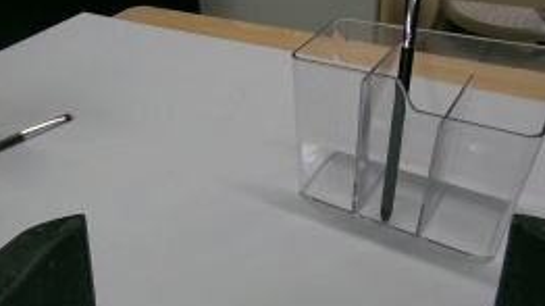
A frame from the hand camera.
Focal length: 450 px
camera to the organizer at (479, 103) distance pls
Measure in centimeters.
26.1 cm
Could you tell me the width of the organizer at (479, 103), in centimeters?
12.5 cm
